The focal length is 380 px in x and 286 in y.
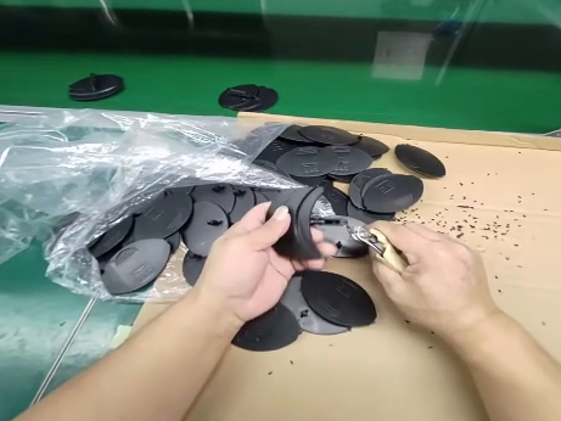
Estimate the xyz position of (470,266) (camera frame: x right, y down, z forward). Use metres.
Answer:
(0.143, 0.053, 0.294)

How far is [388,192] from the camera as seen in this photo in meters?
0.411

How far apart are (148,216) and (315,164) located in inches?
7.58

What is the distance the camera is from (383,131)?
1.552 feet

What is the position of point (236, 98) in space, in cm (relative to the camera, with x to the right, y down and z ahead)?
(-6.7, -22.1, 54.3)

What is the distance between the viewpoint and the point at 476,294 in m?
0.299

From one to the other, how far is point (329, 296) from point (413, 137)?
0.897 feet

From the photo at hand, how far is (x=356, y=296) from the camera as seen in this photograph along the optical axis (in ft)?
1.212

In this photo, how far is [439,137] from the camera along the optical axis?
0.458m

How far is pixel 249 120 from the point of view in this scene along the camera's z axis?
47.8cm

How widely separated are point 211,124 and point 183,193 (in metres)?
0.111

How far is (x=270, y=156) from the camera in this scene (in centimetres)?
43.5

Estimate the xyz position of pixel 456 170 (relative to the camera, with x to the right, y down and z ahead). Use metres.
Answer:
(0.210, -0.063, 0.436)

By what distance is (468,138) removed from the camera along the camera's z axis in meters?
0.452

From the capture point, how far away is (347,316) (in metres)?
0.360
